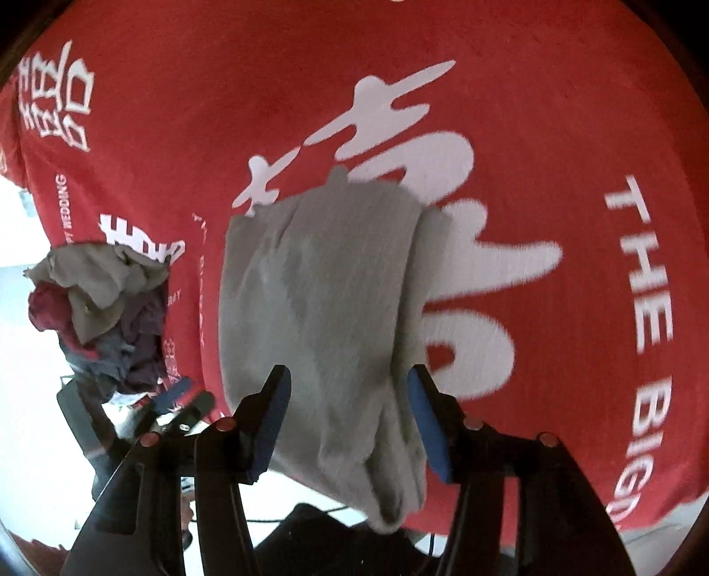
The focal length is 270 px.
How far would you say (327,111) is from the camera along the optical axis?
0.225 metres

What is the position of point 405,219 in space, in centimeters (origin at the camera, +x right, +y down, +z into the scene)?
(3.2, -4.7, 14.8)

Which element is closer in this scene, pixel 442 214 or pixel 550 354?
pixel 550 354

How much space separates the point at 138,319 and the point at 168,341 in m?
0.145

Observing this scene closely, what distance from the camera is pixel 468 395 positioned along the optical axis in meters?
0.135

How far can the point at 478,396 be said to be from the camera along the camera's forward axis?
13.1 cm

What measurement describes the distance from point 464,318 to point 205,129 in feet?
1.221

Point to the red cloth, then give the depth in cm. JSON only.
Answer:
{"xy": [553, 132], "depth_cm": 9.7}

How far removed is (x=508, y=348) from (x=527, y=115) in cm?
13.7

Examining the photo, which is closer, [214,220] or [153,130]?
[153,130]

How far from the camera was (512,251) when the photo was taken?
12.0cm

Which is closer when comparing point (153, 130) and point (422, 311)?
point (422, 311)

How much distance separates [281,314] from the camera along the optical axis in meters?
0.187

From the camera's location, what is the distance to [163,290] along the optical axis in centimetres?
72.2

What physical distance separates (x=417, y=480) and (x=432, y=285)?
5.17 inches

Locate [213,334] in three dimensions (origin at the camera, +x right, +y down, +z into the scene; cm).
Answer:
(-22.0, 5.4, 40.1)

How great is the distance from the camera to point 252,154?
0.318 meters

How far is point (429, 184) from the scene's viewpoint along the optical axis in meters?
0.154
